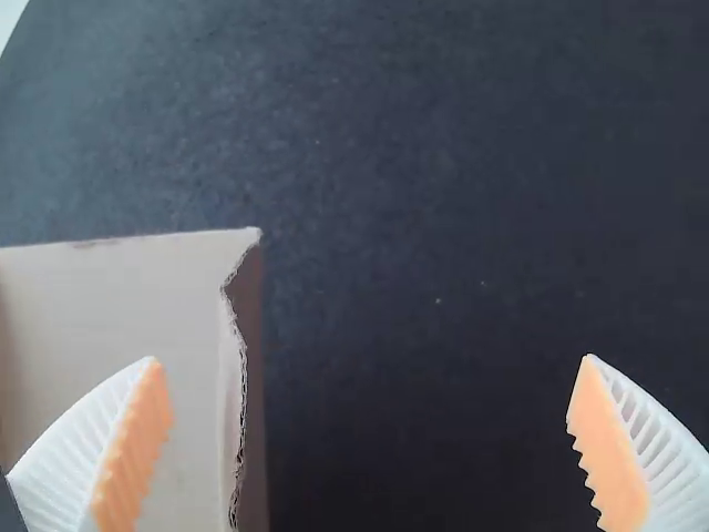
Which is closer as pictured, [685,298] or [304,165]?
[685,298]

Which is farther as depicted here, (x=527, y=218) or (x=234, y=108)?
(x=234, y=108)

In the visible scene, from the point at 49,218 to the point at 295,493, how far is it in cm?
30.9

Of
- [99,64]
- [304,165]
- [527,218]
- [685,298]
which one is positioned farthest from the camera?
[99,64]

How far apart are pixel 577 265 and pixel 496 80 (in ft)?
0.389

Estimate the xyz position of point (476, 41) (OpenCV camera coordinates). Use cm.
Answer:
(6.8, -14.1, 33.3)

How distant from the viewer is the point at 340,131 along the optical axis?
347 mm

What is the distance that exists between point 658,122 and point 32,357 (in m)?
0.323

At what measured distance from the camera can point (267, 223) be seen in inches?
13.56

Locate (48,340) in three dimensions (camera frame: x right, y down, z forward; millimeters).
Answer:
(-132, 26, 224)

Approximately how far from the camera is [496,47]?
32.6 centimetres

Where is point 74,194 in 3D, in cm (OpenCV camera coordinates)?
(-22.8, -6.7, 43.0)

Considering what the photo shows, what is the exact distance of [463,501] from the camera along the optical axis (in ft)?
0.836

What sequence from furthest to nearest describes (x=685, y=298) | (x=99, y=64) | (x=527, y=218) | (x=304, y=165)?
1. (x=99, y=64)
2. (x=304, y=165)
3. (x=527, y=218)
4. (x=685, y=298)

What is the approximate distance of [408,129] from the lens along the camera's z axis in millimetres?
330

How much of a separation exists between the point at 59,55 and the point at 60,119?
11.5cm

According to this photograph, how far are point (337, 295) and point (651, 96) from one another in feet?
0.662

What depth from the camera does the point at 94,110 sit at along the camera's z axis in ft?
1.505

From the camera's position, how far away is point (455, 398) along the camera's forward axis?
272mm

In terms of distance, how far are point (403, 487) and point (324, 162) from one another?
184 mm

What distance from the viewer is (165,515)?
197 mm

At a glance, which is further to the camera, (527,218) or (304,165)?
(304,165)

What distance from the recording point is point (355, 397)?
0.291m
